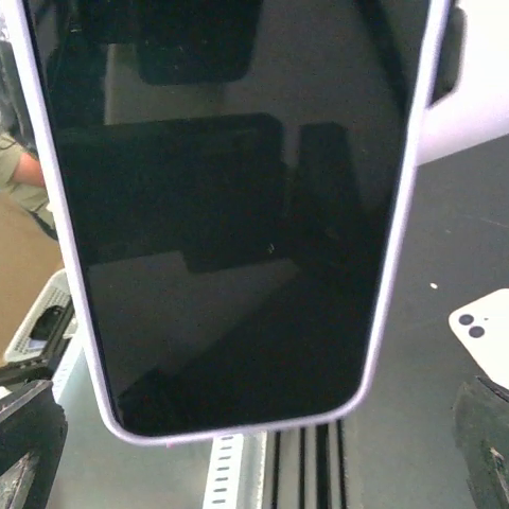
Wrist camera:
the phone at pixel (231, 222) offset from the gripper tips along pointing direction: 0.5 inches
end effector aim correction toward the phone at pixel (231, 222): left: 0.3 inches, up: 1.5 inches
